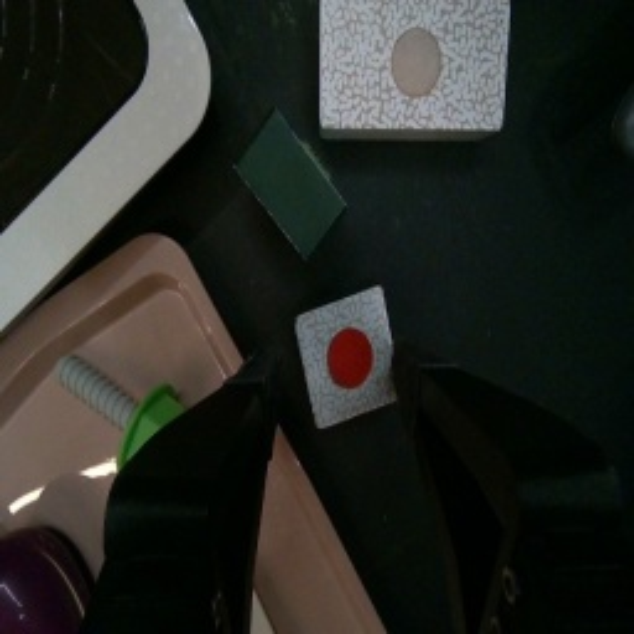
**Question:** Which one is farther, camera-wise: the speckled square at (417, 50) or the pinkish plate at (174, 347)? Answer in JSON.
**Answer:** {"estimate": "pinkish plate"}

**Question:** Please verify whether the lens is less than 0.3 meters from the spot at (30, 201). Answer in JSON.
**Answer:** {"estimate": true}

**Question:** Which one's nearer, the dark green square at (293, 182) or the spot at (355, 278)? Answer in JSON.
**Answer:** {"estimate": "dark green square at (293, 182)"}

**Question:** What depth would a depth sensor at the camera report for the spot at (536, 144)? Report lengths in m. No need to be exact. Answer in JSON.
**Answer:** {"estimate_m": 0.16}

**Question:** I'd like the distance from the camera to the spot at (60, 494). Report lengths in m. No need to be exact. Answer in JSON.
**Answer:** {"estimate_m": 0.17}

